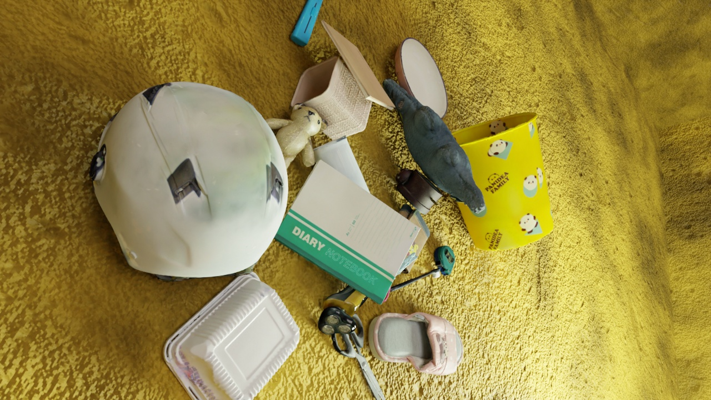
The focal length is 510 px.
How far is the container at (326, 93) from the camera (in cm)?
88.6
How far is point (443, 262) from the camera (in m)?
1.07
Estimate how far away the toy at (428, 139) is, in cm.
100.5
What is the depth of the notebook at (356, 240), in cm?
82.2
